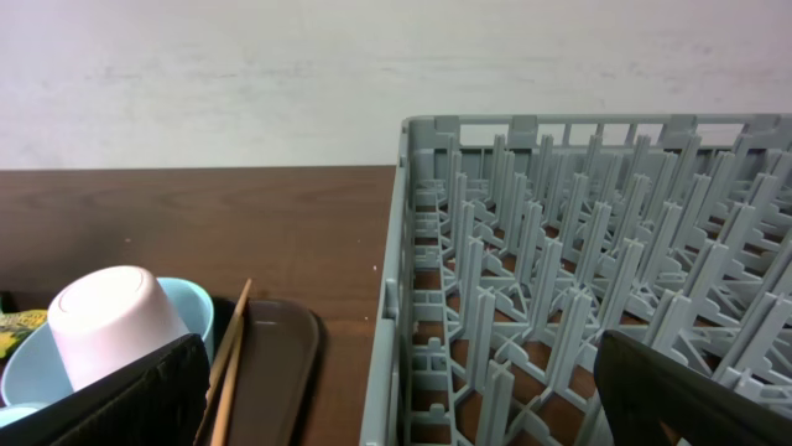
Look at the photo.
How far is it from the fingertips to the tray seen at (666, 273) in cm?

~35.4 cm.

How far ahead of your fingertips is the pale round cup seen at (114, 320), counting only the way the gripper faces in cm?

~10.9 cm.

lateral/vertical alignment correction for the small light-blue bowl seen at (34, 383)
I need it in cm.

Left 22.8 cm, down 12.7 cm.

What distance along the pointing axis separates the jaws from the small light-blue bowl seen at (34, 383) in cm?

~11.3 cm.

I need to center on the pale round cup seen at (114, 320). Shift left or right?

Left.

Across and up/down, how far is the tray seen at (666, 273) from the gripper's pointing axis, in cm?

Right 24.1 cm, down 11.7 cm.

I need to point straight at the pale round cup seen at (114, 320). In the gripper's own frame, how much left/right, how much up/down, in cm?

Left 15.9 cm, down 7.4 cm.

